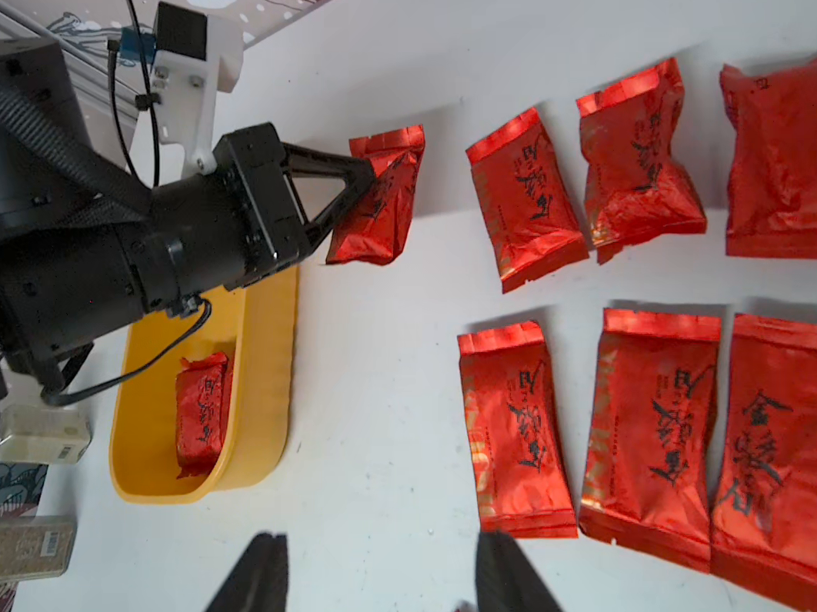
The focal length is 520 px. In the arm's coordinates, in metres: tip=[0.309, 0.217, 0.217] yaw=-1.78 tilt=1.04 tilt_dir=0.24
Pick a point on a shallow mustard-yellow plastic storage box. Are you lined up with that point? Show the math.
Shallow mustard-yellow plastic storage box: pixel (247, 330)
Spot straight below the gripper: (633, 536)
Error right in the image ~ -0.228 m
Error up in the image ~ 0.122 m
Image right, in the arm's axes = (cos(yaw), sin(yaw)) = (cos(-1.78), sin(-1.78)) = (-0.208, -0.978)
Image up, in the arm's axes = (-sin(yaw), cos(yaw)) = (0.978, -0.208)
Move = error right * image right + error up * image up = -0.228 * (-0.208, -0.978) + 0.122 * (0.978, -0.208) = (0.167, 0.198) m
Goal = tip + move = (0.309, 0.217) + (0.167, 0.198) = (0.476, 0.415) m
Length of the move = sqrt(0.167**2 + 0.198**2) = 0.259 m
Lined up (within 0.02 m)? 0.259 >= 0.02, so no
